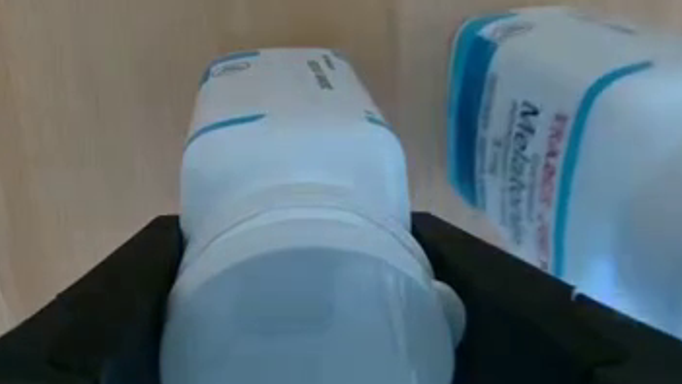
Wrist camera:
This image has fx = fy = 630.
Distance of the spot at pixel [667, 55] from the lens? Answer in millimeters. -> 119
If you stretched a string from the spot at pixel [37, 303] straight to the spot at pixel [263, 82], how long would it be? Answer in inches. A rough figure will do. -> 4
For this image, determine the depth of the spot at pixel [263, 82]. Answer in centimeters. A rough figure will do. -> 12
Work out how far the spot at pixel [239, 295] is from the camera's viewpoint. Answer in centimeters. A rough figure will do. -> 8
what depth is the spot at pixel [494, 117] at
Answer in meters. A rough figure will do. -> 0.14
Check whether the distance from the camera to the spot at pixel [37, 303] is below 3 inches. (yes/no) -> no
